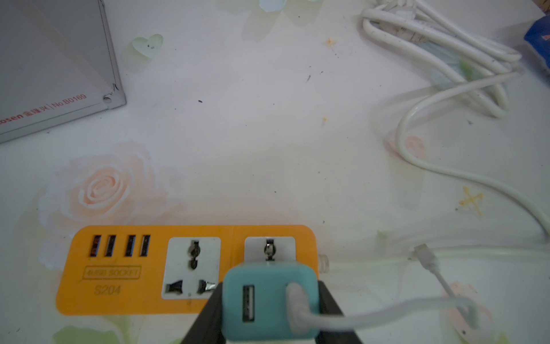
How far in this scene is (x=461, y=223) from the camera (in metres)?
0.171

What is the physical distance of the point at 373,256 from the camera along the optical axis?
0.158 metres

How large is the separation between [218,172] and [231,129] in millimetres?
42

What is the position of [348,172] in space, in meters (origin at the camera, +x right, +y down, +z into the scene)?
(0.073, -0.006, 0.180)

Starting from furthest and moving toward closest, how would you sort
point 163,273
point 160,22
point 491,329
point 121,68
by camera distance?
point 160,22
point 121,68
point 491,329
point 163,273

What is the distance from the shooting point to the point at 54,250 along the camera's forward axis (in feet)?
0.483

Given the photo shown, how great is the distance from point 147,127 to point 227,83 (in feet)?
0.290

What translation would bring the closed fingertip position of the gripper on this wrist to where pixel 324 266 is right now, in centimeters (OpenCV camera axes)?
(4.2, 1.3, 5.5)

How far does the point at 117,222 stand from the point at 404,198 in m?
0.247

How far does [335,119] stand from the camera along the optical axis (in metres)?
0.197

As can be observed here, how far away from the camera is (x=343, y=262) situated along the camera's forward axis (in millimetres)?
155

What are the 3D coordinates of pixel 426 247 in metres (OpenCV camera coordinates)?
(0.133, 0.053, 0.163)

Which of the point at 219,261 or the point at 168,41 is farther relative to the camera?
the point at 168,41

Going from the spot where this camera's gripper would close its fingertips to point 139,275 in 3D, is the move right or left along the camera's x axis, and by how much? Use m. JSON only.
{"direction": "left", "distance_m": 0.080}

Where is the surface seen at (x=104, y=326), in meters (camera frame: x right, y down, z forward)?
(-0.117, 0.096, 0.135)

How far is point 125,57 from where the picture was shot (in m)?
0.206

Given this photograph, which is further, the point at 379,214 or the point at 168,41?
the point at 168,41

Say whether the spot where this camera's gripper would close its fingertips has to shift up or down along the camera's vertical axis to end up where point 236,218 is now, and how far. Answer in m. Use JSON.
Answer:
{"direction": "up", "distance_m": 0.020}

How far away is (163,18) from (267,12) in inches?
4.91

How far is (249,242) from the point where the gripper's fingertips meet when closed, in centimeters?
3.7

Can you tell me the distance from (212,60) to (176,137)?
0.093 metres

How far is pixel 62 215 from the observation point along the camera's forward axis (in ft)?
0.507

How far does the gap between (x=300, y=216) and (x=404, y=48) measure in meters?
0.209

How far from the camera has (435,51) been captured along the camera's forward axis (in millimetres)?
219

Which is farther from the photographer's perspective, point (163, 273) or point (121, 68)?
point (121, 68)

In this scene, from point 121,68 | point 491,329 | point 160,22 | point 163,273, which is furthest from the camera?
point 160,22

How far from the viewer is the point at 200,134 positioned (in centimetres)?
18.4
